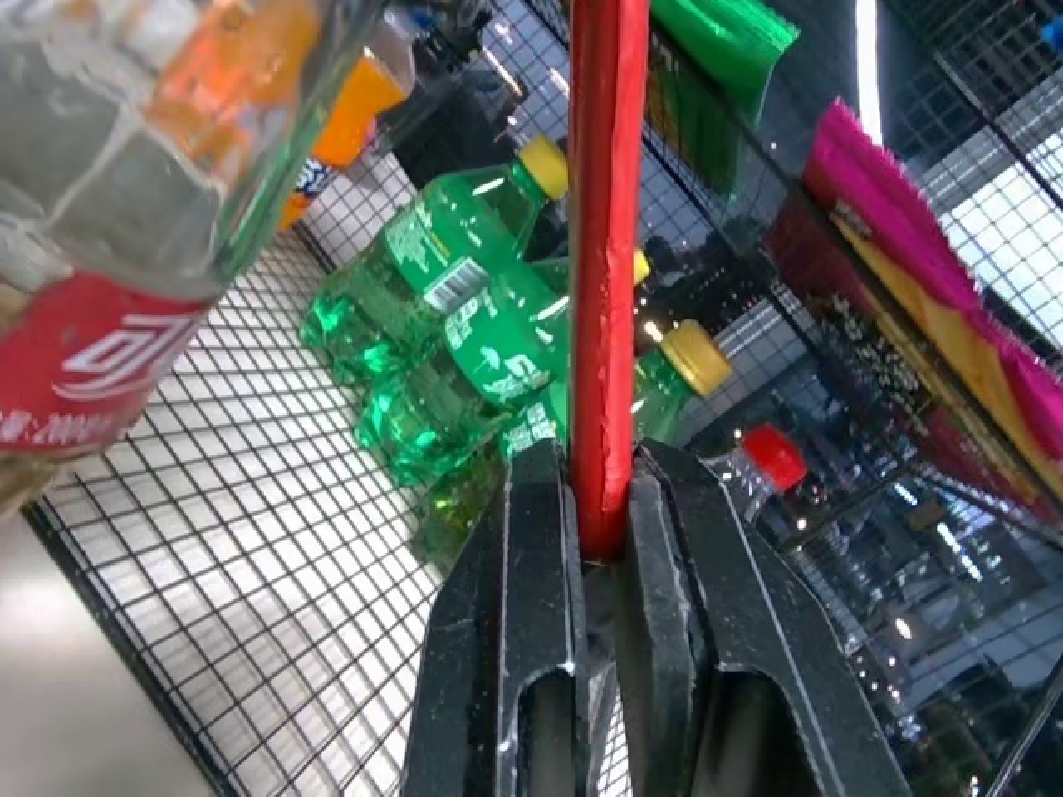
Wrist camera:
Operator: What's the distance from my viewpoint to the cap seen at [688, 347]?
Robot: Depth: 27.4 centimetres.
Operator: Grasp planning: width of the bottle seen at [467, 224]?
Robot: I'd estimate 5.5 centimetres.
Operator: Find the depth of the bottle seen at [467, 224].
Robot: It's 31.1 centimetres away.
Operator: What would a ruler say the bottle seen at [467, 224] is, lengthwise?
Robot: About 15.4 centimetres, I think.
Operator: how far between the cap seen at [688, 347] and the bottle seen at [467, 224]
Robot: I get 12.0 centimetres.
